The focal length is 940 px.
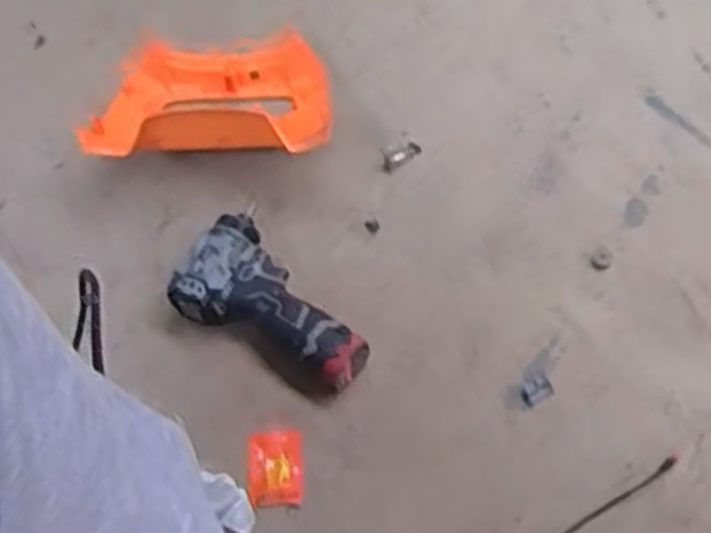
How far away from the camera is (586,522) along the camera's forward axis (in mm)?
792

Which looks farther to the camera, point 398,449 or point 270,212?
point 270,212

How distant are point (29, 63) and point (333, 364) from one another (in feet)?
1.699

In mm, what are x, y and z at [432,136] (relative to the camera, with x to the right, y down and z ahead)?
(83, -140, 1013)

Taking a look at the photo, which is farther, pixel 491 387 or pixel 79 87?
pixel 79 87

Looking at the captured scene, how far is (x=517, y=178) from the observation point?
97.9 centimetres

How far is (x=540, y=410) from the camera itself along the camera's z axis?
85.4 centimetres

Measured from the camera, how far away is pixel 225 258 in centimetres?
90.4

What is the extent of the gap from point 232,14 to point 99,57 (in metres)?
0.155

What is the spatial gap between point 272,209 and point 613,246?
1.142 ft

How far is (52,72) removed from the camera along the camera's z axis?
1.072 meters

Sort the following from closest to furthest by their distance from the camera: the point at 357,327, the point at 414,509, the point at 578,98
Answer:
the point at 414,509
the point at 357,327
the point at 578,98

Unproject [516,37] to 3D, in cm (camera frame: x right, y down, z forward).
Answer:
(17.9, -25.6, 104.8)

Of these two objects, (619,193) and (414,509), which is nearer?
(414,509)

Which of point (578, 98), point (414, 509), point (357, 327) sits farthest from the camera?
point (578, 98)

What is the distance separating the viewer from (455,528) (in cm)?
80.7

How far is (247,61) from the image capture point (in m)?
1.052

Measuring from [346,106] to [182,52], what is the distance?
0.190 metres

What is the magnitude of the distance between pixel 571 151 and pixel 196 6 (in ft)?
1.520

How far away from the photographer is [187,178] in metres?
1.001

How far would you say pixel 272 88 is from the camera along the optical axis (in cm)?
104.2

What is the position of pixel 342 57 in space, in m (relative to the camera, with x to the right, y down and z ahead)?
(-0.014, -0.235, 1.070)

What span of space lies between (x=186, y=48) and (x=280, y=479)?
1.629ft
